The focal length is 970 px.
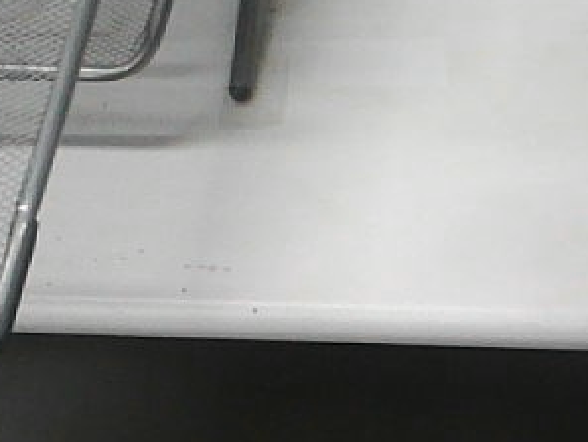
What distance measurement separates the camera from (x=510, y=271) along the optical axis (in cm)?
39.3

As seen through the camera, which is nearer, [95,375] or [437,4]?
[437,4]

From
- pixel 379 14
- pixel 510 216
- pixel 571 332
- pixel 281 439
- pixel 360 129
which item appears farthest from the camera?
pixel 281 439

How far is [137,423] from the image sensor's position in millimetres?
1063

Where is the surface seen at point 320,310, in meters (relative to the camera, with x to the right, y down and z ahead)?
(0.011, 0.037, 0.398)

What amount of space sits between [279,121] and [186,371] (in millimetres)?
570

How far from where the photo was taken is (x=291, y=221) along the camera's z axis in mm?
424

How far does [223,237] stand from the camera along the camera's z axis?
16.71 inches

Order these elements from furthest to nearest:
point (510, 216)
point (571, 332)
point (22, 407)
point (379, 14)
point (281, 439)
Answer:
point (22, 407) > point (281, 439) > point (379, 14) > point (510, 216) > point (571, 332)

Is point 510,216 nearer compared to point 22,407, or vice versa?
point 510,216

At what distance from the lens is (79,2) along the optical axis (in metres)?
0.366

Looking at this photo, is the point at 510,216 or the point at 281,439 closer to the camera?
the point at 510,216

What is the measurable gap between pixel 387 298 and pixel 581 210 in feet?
0.300

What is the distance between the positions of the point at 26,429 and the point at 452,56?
2.652ft

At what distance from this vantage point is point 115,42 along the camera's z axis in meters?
0.461

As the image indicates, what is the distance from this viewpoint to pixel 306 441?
103.2 cm

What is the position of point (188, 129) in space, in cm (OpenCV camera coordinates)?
(-4.8, -4.2, 46.0)

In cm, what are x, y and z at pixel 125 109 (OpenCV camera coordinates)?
(-7.8, -5.2, 47.2)

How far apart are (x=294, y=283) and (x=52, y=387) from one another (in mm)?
731

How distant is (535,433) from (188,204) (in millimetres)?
627

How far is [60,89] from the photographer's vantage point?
13.73 inches

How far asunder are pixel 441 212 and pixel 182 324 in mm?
119

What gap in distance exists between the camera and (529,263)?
0.393 metres
